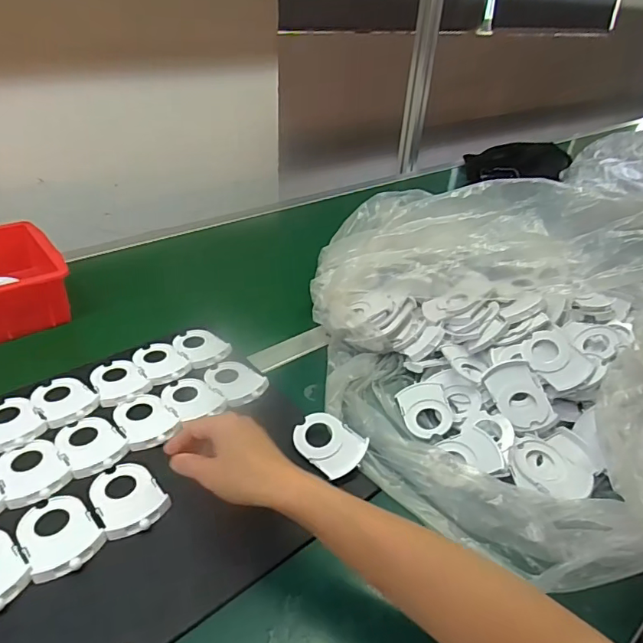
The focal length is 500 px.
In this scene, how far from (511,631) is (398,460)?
0.699 feet

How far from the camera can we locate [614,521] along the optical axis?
0.422m

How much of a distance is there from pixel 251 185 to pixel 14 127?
565 mm

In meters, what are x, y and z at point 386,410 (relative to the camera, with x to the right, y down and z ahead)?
(0.078, 0.106, 0.591)

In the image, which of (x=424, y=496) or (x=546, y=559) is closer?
(x=546, y=559)

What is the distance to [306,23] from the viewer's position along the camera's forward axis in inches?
84.76

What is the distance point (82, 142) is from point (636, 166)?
1.265 metres

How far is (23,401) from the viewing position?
568mm

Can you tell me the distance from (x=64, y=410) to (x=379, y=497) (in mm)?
358

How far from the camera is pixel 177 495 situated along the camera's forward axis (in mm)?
472

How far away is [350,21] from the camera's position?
6.791 feet

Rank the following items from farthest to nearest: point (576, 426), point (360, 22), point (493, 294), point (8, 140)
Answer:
point (360, 22)
point (8, 140)
point (493, 294)
point (576, 426)

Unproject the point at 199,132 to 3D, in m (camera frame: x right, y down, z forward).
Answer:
(-0.316, -0.488, 1.283)

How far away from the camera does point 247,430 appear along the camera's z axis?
17.10 inches

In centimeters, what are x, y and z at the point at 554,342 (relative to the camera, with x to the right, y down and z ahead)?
(27.7, 2.5, 58.9)

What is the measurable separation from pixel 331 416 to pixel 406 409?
0.329 feet

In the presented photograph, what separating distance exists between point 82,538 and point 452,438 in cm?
37.6

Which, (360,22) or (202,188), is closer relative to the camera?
(202,188)

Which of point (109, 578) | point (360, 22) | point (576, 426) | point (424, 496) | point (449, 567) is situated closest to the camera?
point (449, 567)

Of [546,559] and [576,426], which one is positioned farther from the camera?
[576,426]

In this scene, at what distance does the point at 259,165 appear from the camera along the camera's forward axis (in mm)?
1390

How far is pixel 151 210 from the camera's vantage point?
1.289 m

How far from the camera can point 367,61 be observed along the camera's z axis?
77.64 inches
